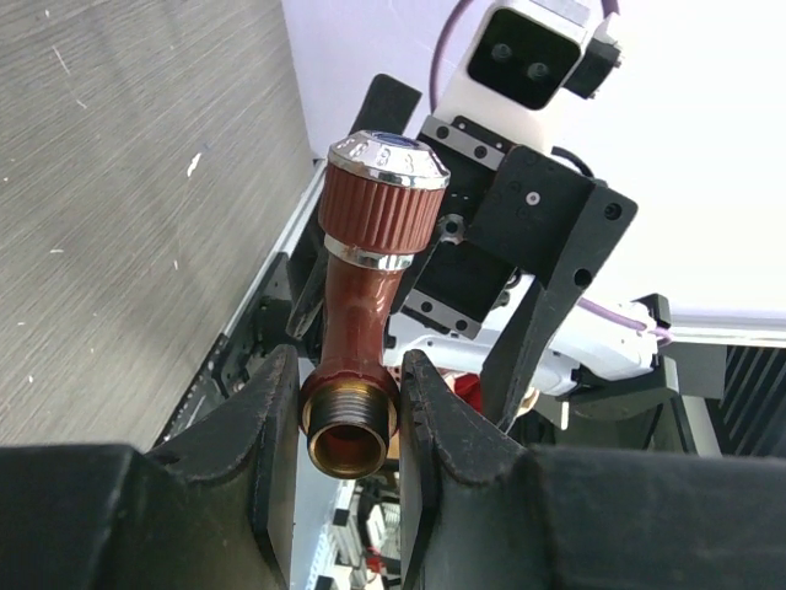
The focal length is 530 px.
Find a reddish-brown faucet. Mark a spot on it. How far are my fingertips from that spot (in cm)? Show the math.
Where the fingertips would meet: at (343, 362), depth ≈ 14.9 cm
Reddish-brown faucet: at (386, 178), depth ≈ 14.7 cm
Forward = object depth - fingertip depth = 14.7 - 14.9 = -0.2 cm
Right of the fingertips ≈ 1.2 cm
Down from the fingertips ≈ -5.1 cm
Straight-line distance = √(forward² + right² + down²) = √((-0.2)² + 1.2² + (-5.1)²) = 5.2 cm
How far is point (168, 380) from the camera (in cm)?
43.4
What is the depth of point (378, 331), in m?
0.160
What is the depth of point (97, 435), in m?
0.356
